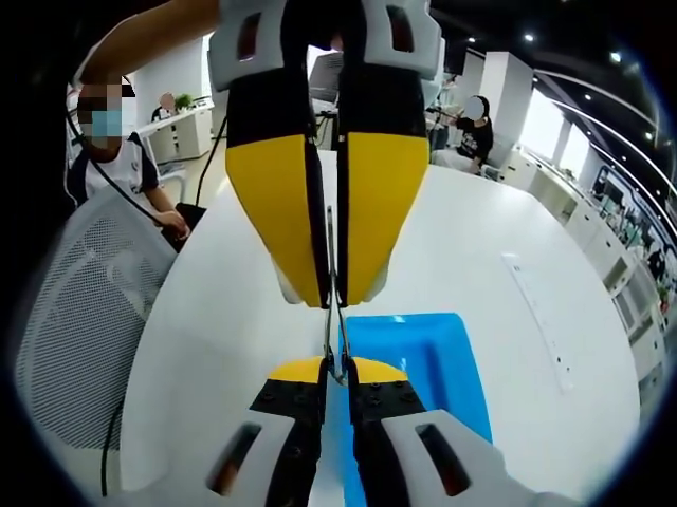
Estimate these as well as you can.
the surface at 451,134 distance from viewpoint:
1935 millimetres
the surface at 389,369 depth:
90 millimetres
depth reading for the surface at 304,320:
236 millimetres
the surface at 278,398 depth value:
67 millimetres
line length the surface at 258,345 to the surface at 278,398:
158 millimetres
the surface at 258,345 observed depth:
207 millimetres
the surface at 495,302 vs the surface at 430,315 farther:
The surface at 495,302
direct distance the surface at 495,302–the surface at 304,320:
277 millimetres
